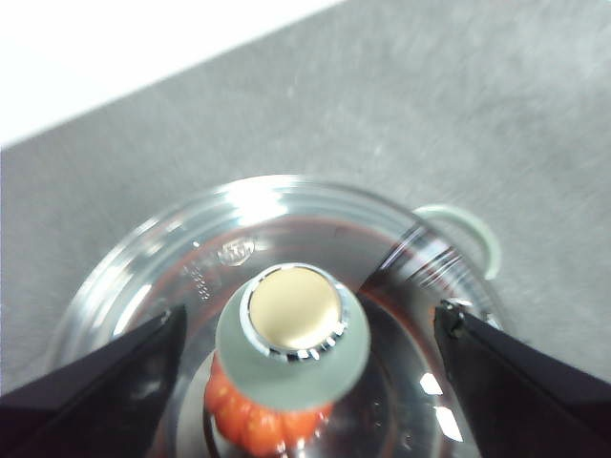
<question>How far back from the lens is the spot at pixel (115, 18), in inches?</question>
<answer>I'd estimate 19.5 inches.</answer>
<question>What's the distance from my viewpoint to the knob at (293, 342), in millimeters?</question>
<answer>That's 185 millimeters.</answer>
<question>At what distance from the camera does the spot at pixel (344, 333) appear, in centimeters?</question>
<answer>About 20.0 centimeters.</answer>
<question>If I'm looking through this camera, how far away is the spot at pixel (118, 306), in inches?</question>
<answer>Approximately 10.0 inches.</answer>
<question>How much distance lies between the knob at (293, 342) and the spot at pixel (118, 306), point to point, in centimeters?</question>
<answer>roughly 12.4 centimeters</answer>
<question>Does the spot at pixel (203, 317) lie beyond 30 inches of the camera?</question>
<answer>no</answer>
